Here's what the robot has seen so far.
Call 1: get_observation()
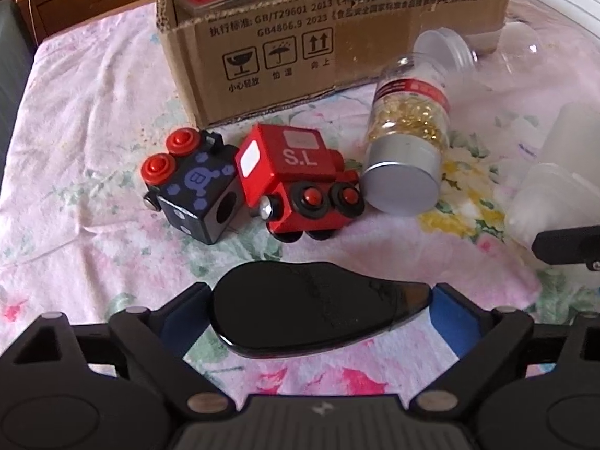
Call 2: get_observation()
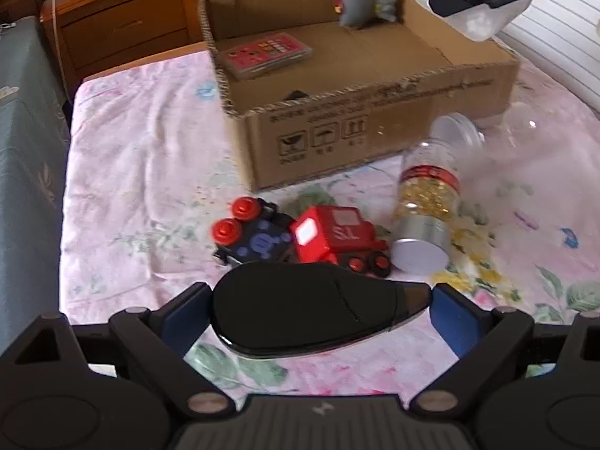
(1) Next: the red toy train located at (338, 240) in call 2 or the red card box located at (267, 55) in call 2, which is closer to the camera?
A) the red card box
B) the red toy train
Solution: B
